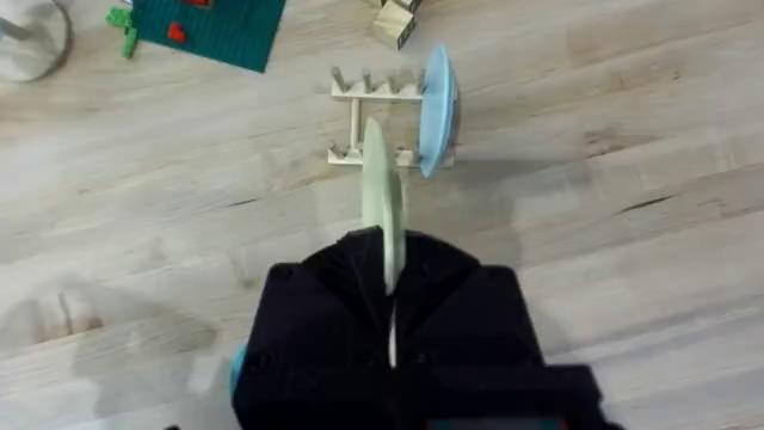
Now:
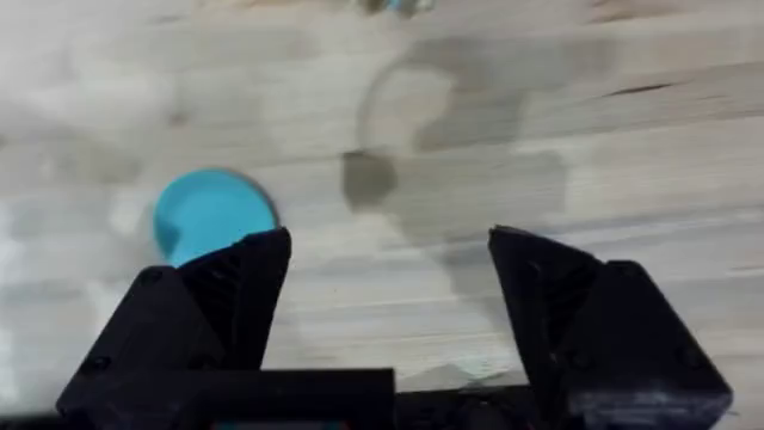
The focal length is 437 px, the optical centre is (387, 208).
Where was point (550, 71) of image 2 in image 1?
[564, 199]
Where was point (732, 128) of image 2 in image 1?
[737, 224]
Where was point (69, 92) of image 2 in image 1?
[156, 275]
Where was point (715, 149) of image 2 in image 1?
[728, 244]
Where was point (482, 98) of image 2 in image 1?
[510, 230]
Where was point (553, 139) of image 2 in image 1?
[580, 256]
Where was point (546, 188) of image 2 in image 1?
[585, 300]
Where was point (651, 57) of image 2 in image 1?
[646, 176]
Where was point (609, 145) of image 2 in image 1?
[632, 254]
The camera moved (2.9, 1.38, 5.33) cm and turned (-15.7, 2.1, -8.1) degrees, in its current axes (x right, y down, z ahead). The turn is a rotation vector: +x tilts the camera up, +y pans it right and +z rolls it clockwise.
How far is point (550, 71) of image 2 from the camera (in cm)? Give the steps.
Same point in image 1: (564, 199)
Lens distortion: small
Corrected for the turn = (564, 199) rotated by (15.7, -2.1, 8.1) degrees = (560, 102)
Disparity in y = 102 − 71 = 31 px
Pixels from centre = 102 − 208 = -106 px
Depth = (focal length × move down − pixels from centre × move ahead) / disparity = (437 × 1.38 − (-106) × 5.33) / 31 = (603.06 − (-564.98)) / 31 = 1168.04 / 31 = 37.7 cm
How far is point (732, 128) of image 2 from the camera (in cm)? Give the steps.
Same point in image 1: (737, 224)
Lens distortion: small
Corrected for the turn = (737, 224) rotated by (15.7, -2.1, 8.1) degrees = (718, 152)
Disparity in y = 152 − 128 = 24 px
Pixels from centre = 152 − 208 = -56 px
Depth = (focal length × move down − pixels from centre × move ahead) / disparity = (437 × 1.38 − (-56) × 5.33) / 24 = (603.06 − (-298.48)) / 24 = 901.54 / 24 = 37.6 cm
